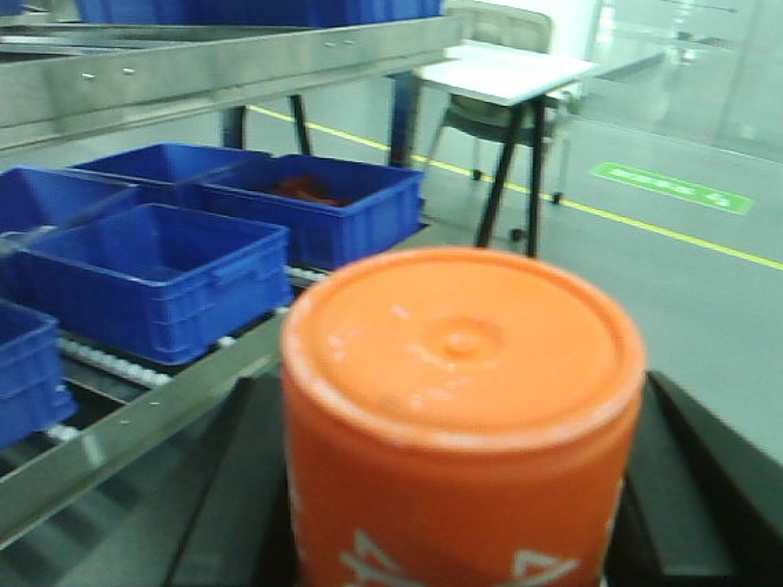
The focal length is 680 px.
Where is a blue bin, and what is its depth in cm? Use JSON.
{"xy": [332, 237], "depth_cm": 158.8}
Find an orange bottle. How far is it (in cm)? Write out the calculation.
Position in the image: (463, 381)
Edge pixels: (286, 417), (636, 417)
Size in pixels = 636 - 286 = 350 px
True size ≈ 4.2 cm
Depth = focal length * true size / size in pixels = 680 * 4.2 / 350 = 8.2 cm
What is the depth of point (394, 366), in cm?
8.1
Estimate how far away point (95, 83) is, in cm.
87.4
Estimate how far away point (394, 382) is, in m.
0.078
